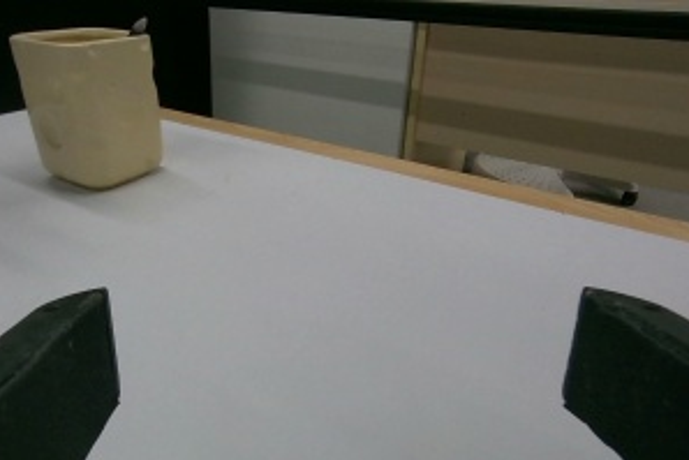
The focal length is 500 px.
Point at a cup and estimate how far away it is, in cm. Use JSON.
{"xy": [82, 65], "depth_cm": 35.0}
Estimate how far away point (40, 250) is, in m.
0.320
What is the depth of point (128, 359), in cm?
23.4
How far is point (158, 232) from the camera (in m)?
0.345
